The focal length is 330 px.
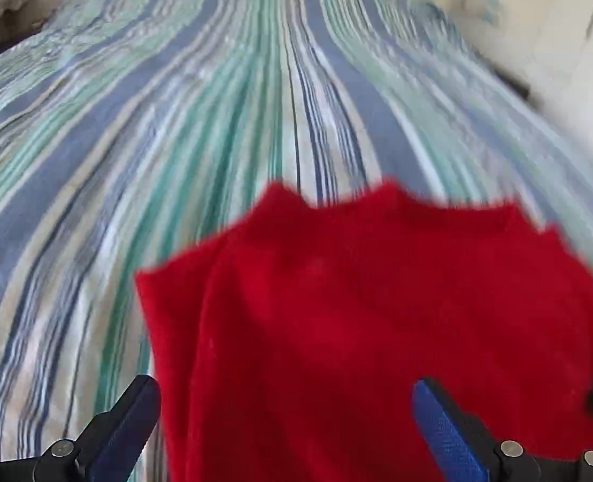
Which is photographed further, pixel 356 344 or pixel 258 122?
pixel 258 122

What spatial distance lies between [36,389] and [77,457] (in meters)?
0.112

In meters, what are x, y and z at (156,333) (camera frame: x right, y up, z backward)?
(-0.069, -0.044, -0.147)

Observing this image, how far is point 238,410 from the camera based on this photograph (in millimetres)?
124

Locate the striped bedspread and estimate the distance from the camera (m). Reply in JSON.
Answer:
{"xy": [74, 173], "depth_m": 0.236}

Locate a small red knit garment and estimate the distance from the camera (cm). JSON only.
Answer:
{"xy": [369, 360], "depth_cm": 14.4}

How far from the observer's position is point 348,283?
176 millimetres

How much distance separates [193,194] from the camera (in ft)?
0.757

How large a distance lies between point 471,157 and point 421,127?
68 millimetres

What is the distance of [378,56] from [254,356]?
697 mm

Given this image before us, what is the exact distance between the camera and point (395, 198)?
22.5cm

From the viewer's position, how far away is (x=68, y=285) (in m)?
0.166

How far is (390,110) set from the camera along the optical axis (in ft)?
1.244

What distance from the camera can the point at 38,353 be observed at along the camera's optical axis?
134 mm

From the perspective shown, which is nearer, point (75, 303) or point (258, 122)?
point (75, 303)

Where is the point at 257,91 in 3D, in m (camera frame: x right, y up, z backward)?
(-0.046, 0.186, -0.376)

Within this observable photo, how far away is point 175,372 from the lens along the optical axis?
134 millimetres

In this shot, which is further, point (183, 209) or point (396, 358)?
point (183, 209)

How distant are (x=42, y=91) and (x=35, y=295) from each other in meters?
0.424
